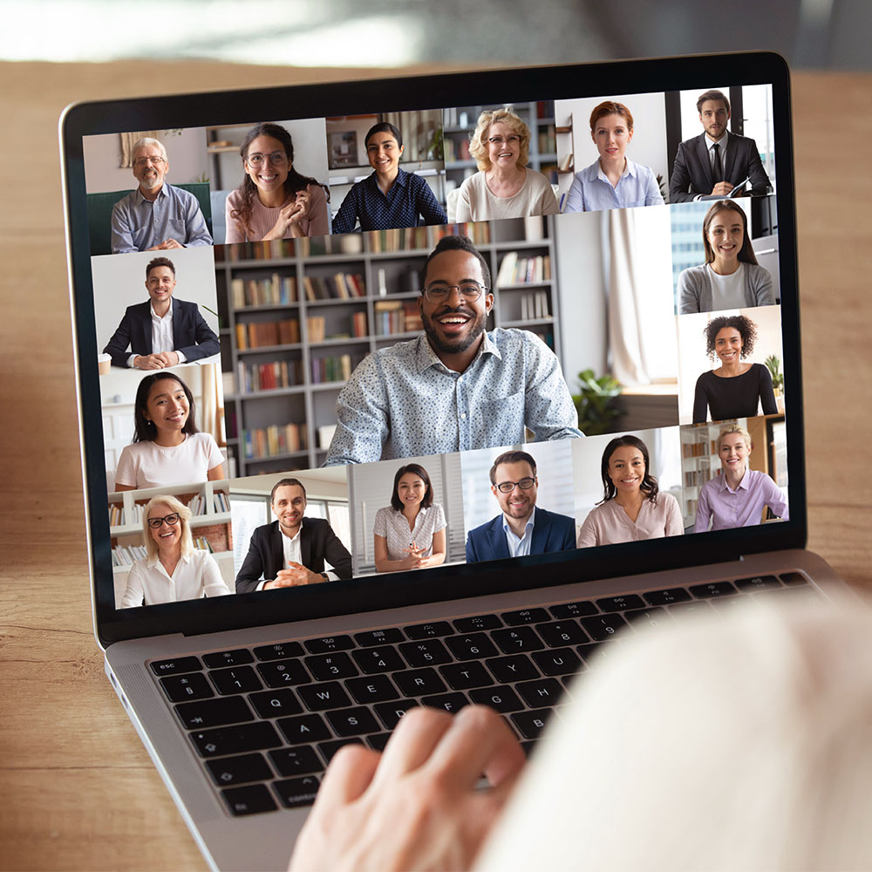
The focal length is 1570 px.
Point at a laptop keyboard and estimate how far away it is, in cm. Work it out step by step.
Location: (400, 671)
Endpoints: (191, 734), (803, 582)
Apparent span = sqrt((803 - 191)^2 + (734 - 582)^2) = 631 px
Real span ≈ 25.0 cm
Depth = focal length * real span / apparent span = 1570 * 25.0 / 631 = 62.2 cm
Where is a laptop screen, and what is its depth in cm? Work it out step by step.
Location: (432, 333)
Endpoints: (86, 385), (793, 281)
Apparent span = sqrt((793 - 86)^2 + (385 - 281)^2) = 715 px
Real span ≈ 30.5 cm
Depth = focal length * real span / apparent span = 1570 * 30.5 / 715 = 67.0 cm
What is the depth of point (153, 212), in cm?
63.5
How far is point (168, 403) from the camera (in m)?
0.65
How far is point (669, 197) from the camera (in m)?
0.69
